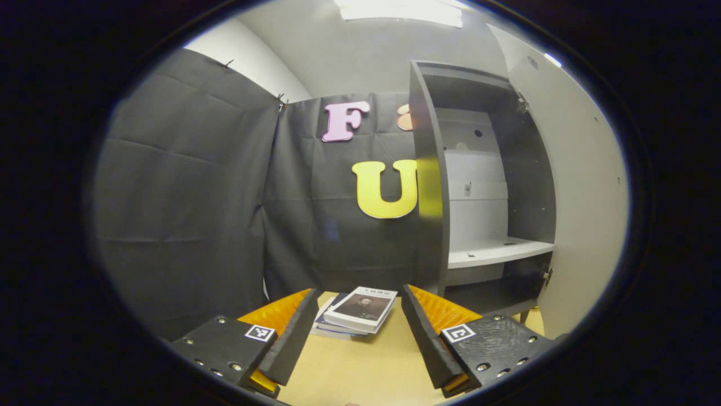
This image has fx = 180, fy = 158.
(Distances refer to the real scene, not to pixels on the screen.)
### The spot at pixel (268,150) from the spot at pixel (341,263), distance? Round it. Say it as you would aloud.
ninety centimetres

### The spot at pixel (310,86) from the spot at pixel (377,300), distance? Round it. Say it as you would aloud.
three hundred nineteen centimetres

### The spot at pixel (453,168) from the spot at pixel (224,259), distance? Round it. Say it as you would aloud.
one hundred ten centimetres

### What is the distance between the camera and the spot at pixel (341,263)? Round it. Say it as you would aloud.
ninety-two centimetres

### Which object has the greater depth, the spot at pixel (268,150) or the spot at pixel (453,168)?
the spot at pixel (268,150)

